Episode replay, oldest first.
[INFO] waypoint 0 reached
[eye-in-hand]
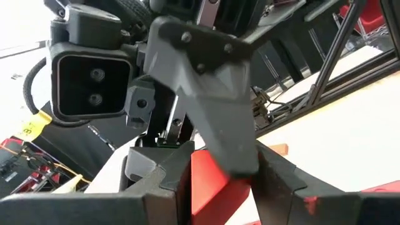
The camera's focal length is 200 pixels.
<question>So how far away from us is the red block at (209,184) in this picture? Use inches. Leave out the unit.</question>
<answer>3.1</answer>
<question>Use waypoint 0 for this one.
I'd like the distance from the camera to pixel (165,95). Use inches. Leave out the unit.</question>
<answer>6.0</answer>
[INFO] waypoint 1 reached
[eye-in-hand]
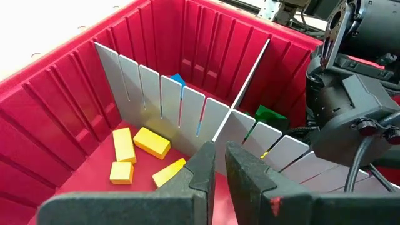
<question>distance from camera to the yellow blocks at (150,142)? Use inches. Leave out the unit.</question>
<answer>13.8</answer>
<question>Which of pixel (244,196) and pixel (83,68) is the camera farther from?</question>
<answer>pixel (83,68)</answer>
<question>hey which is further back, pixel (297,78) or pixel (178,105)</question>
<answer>pixel (297,78)</answer>
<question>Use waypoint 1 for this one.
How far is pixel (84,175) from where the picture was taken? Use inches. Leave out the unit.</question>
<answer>12.5</answer>
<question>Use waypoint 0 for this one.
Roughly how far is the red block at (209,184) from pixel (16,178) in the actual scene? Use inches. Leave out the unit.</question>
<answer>115.1</answer>
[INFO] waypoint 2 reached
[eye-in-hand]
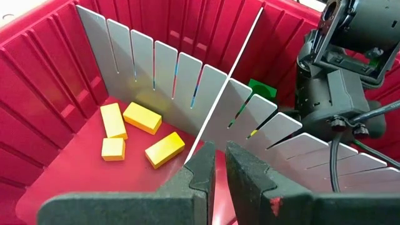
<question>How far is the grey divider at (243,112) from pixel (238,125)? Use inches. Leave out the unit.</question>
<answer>0.9</answer>
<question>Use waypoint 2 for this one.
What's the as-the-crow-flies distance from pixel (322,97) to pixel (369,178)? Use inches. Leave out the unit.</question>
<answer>4.3</answer>
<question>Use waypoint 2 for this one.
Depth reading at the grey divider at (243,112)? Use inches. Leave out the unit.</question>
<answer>8.9</answer>
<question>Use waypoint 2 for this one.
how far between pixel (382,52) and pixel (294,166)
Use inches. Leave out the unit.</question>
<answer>5.8</answer>
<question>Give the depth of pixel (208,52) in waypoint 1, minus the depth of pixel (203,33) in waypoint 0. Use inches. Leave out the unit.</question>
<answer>11.0</answer>
